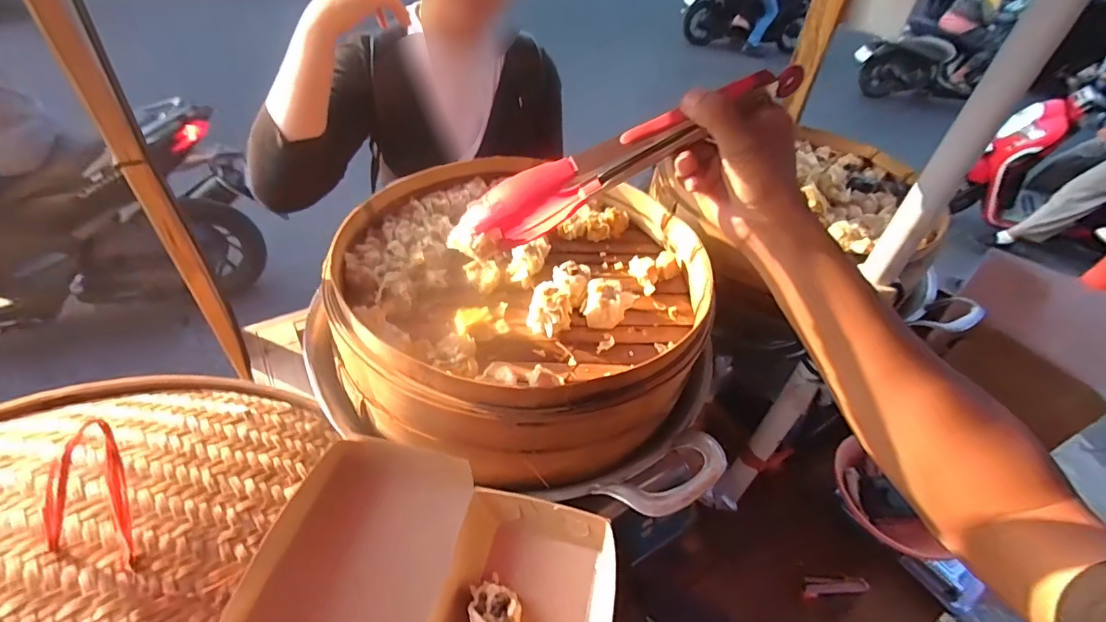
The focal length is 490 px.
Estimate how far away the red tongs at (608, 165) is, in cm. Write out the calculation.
Endpoints: (458, 227), (802, 73)
Physical span ~ 29.6 cm
Span in pixels = sqrt((802 - 458)**2 + (227 - 73)**2) = 377 px
Distance from the camera = focal length * physical span / span in pixels = 490 * 29.6 / 377 = 38.5 cm
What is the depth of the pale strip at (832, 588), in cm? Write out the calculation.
Endpoints: (803, 587), (870, 587)
Physical span ~ 8.6 cm
Span in pixels = 870 - 803 = 67 px
Distance from the camera = focal length * physical span / span in pixels = 490 * 8.6 / 67 = 62.9 cm
